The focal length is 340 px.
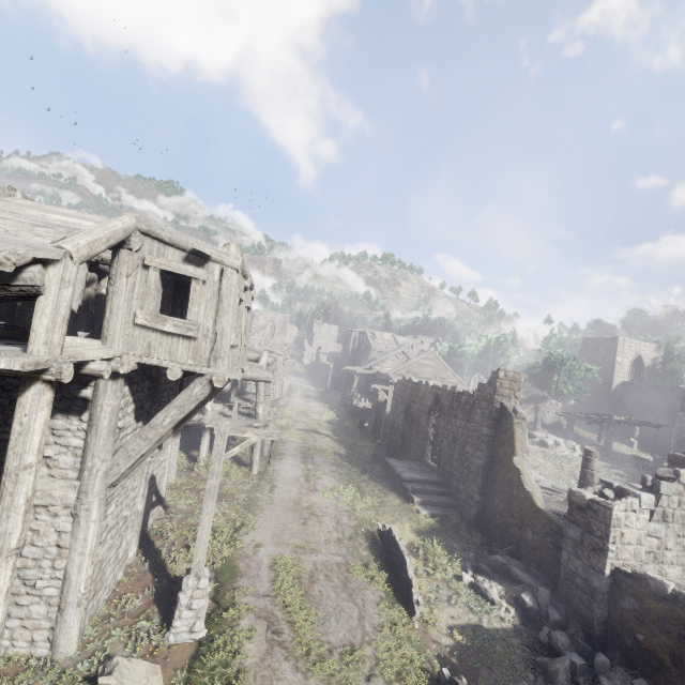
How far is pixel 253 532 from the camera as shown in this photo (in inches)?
457

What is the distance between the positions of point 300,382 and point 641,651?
5148cm

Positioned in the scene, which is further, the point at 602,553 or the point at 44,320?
the point at 602,553

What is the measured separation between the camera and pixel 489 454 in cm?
1475

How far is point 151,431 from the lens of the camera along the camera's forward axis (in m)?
7.50

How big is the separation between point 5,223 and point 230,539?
1031 cm

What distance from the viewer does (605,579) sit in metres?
9.14

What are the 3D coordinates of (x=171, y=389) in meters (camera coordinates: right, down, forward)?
(-5.73, 1.56, 11.49)

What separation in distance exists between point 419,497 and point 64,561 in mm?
13237

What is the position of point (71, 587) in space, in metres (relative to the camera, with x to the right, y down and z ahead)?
(-5.52, 4.97, 6.96)

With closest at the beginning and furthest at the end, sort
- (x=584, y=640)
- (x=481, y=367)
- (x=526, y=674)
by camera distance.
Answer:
(x=526, y=674) < (x=584, y=640) < (x=481, y=367)

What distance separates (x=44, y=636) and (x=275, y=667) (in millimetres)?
4715

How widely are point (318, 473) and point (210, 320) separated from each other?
1199 cm

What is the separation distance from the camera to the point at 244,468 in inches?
649

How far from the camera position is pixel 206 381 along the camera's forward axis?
25.3ft

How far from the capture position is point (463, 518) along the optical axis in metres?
15.3

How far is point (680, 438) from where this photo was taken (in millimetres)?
24359

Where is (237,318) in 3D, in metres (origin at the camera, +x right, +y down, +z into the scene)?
(-2.91, -0.66, 9.45)

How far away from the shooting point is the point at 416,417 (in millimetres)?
22047

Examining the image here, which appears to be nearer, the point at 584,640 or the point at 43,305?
the point at 43,305

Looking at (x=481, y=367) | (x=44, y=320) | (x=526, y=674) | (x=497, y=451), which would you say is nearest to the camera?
(x=44, y=320)

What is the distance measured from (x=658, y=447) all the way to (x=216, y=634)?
131 ft

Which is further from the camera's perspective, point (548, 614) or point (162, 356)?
point (548, 614)
